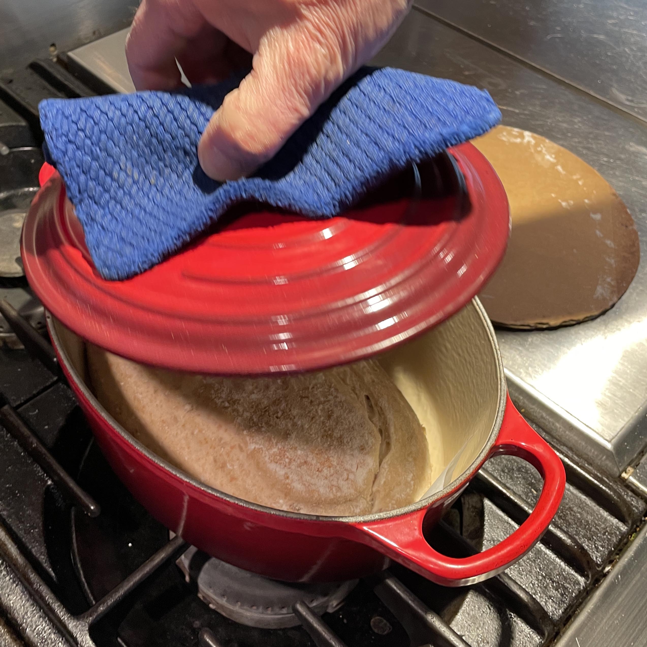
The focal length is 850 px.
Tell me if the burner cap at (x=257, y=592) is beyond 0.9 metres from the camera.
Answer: no
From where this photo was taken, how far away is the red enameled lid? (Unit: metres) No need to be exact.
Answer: around 0.37 metres
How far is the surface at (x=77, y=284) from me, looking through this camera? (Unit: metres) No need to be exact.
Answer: around 0.38 metres
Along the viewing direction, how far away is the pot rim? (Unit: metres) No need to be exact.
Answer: around 0.40 metres
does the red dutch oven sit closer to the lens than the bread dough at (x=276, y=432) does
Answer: yes
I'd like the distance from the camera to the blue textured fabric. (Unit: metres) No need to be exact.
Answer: around 0.39 metres
